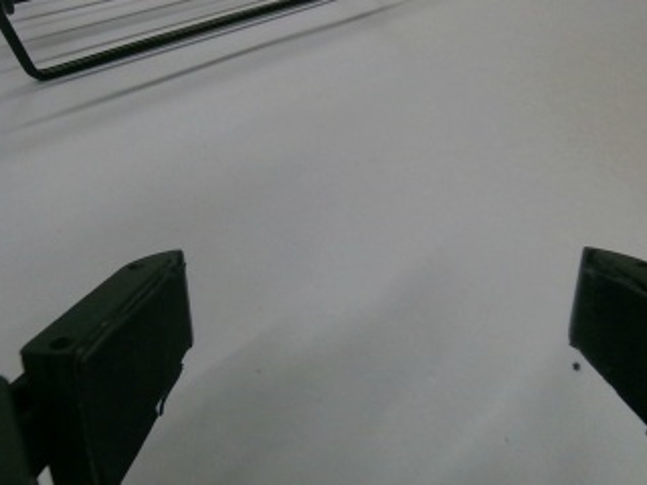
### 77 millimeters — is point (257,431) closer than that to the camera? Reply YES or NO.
NO

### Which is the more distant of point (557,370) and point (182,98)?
Point (182,98)

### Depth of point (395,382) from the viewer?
125 millimeters

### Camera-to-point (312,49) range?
219 millimeters

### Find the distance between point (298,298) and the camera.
138 millimeters

